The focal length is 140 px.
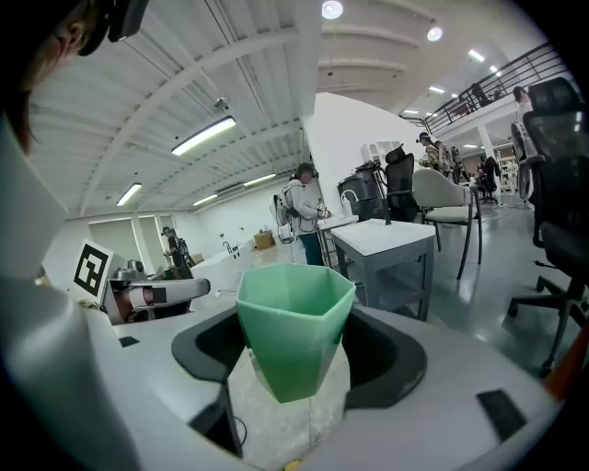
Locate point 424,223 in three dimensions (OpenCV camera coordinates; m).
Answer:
(1.153, -0.111, 0.968)

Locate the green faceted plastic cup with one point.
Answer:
(295, 322)

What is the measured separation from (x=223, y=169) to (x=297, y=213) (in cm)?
334.9

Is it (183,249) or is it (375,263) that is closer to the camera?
(375,263)

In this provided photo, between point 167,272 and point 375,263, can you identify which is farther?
point 167,272

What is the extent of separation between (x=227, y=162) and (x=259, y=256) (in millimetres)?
2971

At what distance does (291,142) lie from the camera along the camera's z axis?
10.589ft

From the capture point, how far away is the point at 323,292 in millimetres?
109

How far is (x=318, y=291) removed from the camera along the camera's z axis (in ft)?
0.360

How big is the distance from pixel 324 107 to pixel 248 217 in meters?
4.554

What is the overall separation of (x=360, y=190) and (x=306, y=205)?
82.3 cm

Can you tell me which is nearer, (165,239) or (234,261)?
(234,261)

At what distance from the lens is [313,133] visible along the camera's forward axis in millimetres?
2071

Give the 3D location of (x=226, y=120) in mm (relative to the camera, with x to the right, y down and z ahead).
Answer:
(-945, -1593, 1489)

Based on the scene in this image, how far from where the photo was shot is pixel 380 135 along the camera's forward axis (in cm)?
264.1

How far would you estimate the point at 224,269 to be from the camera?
8.044 feet

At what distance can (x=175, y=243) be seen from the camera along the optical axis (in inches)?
100.86

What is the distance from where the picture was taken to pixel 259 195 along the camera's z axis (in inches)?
209.53
